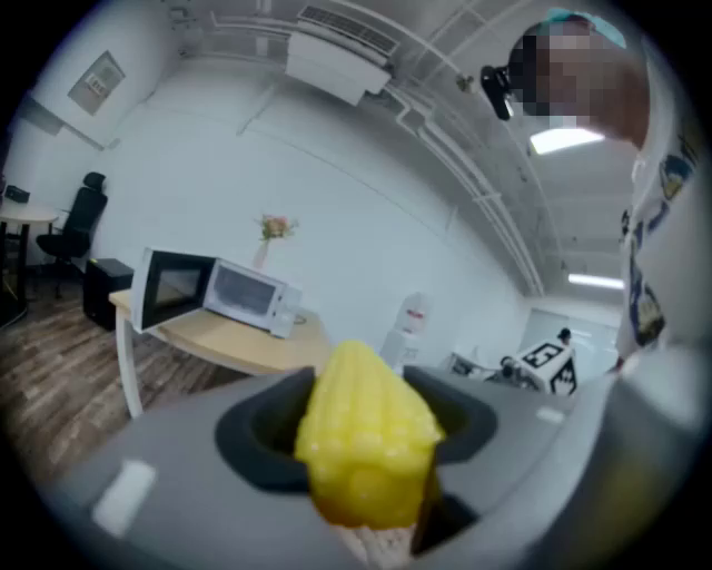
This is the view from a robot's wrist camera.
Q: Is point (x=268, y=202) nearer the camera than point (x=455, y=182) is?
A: yep
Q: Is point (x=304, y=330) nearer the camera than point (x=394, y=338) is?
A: yep
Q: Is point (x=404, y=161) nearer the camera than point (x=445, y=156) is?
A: nope
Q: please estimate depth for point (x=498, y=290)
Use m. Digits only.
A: 2.71
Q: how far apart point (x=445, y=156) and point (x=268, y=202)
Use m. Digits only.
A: 1.83
